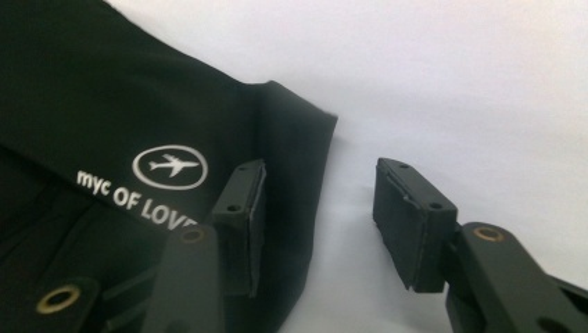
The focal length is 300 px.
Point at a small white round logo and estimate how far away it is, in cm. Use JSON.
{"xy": [169, 167], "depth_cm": 11.9}
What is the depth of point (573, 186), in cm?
11.0
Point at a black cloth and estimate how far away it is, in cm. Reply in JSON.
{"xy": [115, 106], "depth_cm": 14.8}
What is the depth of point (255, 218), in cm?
7.8
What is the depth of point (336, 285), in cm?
10.7
